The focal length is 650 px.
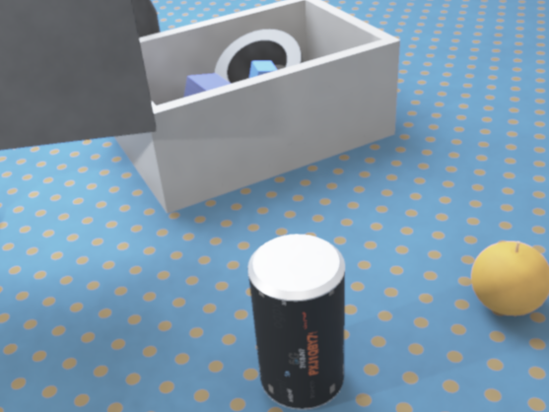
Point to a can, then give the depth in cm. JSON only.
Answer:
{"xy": [299, 319], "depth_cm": 42.9}

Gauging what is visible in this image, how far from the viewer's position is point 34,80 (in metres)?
0.565

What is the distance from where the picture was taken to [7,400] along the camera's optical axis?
51.1 cm

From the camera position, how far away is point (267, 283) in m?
0.427

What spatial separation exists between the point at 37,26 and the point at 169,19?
0.682m

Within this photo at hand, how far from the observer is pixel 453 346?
53.3 cm

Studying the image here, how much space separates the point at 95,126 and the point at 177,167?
0.110 meters

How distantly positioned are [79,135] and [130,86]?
0.071m

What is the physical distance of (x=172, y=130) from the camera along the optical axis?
2.154ft

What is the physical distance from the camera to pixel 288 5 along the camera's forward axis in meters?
0.863

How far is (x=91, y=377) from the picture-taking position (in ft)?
1.727

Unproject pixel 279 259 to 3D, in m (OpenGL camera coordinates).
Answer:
(0.003, -0.037, -0.445)

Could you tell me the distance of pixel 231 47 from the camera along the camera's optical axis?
0.802 metres

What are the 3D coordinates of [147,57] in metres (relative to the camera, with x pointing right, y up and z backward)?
(-0.157, 0.183, -0.804)
